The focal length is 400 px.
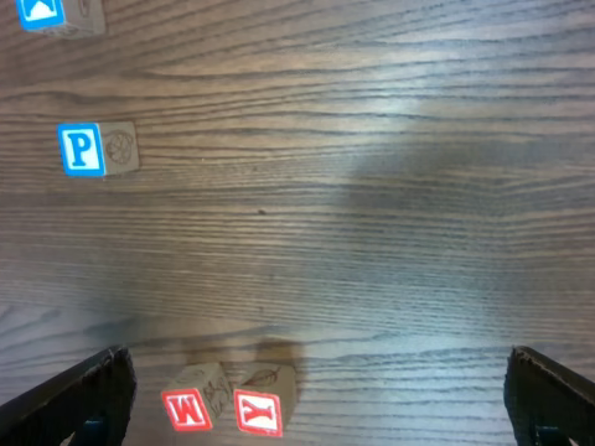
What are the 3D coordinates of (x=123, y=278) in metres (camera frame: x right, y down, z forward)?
(-0.123, 0.039, 0.291)

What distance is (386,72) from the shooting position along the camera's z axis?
201 millimetres

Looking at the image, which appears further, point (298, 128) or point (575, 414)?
point (298, 128)

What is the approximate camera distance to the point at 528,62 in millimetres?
179

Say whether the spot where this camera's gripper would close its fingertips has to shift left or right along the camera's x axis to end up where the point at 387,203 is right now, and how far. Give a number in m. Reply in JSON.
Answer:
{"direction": "right", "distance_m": 0.045}

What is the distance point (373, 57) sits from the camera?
200 millimetres

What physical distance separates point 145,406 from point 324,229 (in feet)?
0.694

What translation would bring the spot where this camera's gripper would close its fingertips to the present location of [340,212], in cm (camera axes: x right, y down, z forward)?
(2.0, -4.0, 13.2)

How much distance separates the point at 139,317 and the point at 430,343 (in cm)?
20.2

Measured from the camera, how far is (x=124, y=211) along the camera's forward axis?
0.275 m

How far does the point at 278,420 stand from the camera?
241mm

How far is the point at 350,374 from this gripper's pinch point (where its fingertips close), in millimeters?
172

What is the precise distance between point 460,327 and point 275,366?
12.0cm

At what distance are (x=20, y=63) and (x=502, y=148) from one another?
11.86 inches

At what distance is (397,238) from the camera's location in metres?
0.220

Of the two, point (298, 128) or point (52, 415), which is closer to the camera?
point (52, 415)

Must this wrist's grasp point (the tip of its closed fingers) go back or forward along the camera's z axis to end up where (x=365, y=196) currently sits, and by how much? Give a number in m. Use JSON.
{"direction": "forward", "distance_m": 0.125}

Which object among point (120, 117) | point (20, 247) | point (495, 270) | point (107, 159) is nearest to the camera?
point (495, 270)

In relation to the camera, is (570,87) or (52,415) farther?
(570,87)

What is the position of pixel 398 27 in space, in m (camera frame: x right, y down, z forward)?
(0.050, -0.096, 0.193)

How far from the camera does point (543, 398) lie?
0.077 meters

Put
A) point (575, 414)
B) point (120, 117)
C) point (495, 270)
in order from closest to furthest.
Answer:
1. point (575, 414)
2. point (495, 270)
3. point (120, 117)

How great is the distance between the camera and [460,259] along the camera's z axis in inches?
8.35

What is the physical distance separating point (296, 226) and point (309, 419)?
0.136 m

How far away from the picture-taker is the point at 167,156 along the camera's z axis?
25.3cm

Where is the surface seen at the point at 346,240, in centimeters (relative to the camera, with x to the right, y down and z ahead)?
(2.8, 1.0, 23.0)

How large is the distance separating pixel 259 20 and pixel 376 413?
0.243 meters
